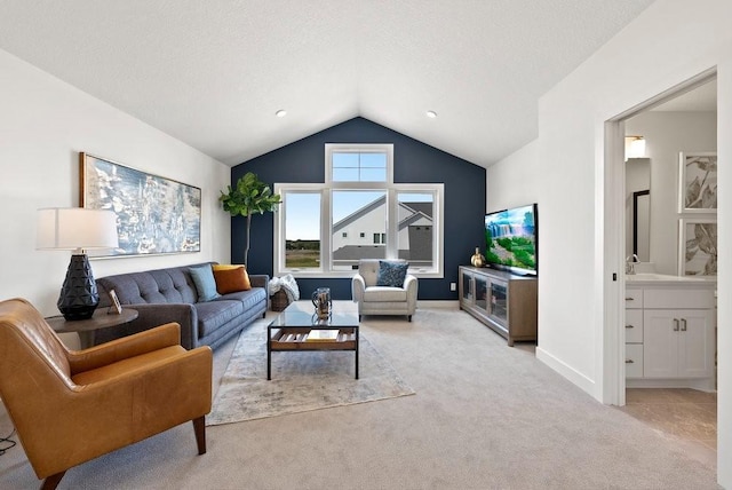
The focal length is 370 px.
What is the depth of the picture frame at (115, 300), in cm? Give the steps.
Endpoints: (114, 289), (116, 314)
Physical size ≈ 17.0 cm
Size in pixels = √((116 - 114)² + (314 - 289)²) = 25 px
Distance from the camera = focal length · physical size / size in pixels = 370 · 17.0 / 25 = 251.6 cm
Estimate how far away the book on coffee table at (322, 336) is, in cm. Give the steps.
Endpoints: (307, 336), (338, 335)
Physical size ≈ 25.0 cm
Size in pixels = √((338 - 307)² + (336 - 335)²) = 31 px
Distance from the camera = focal length · physical size / size in pixels = 370 · 25.0 / 31 = 298.4 cm
